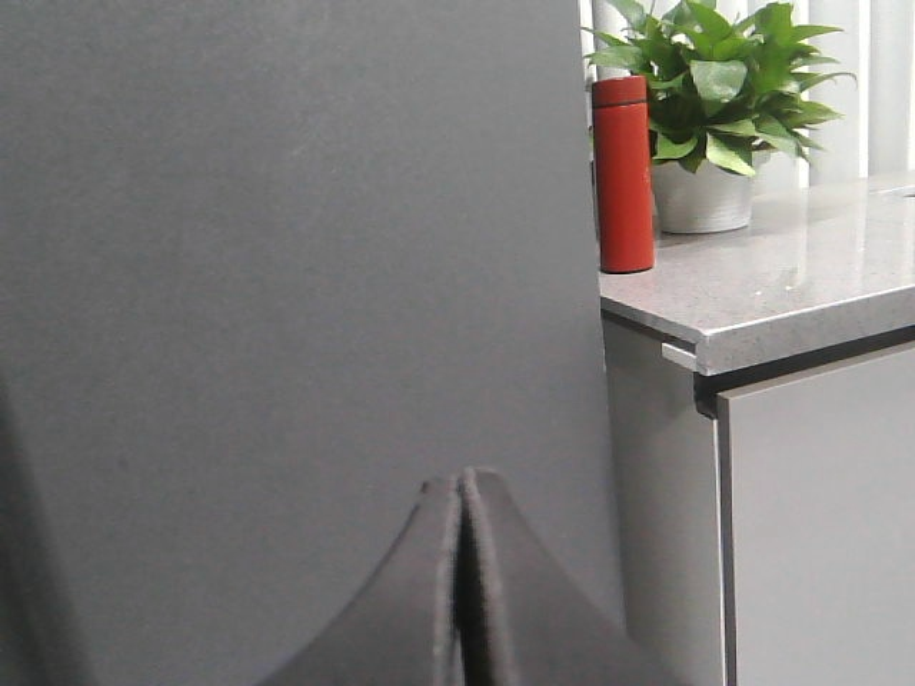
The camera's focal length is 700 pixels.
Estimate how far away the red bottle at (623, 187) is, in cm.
91.4
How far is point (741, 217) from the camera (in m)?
1.203
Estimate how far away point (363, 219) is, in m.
0.512
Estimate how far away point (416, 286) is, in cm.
54.1
